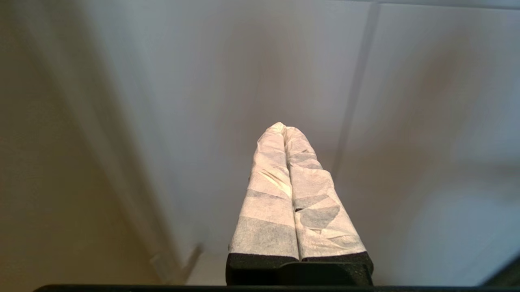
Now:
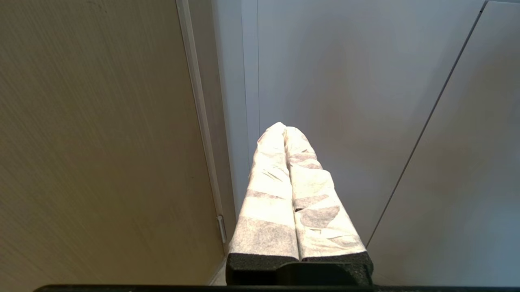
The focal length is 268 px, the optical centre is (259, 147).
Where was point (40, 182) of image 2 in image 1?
out of view
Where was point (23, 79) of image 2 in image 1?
out of view
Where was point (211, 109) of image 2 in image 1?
[111, 145]
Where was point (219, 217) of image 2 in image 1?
[152, 260]
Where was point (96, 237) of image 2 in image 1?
out of view
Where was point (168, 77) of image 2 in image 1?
[33, 120]
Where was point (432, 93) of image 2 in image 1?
[346, 99]
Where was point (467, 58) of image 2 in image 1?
[372, 63]
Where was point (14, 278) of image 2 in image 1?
out of view
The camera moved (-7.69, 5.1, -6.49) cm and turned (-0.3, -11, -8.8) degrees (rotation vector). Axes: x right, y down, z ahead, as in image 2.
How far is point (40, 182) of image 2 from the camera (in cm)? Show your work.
Same point in image 1: out of view, so can't triangulate
Estimated depth ≈ 39.8 cm
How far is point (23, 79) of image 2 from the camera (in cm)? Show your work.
Same point in image 1: out of view, so can't triangulate
Estimated depth ≈ 33.7 cm
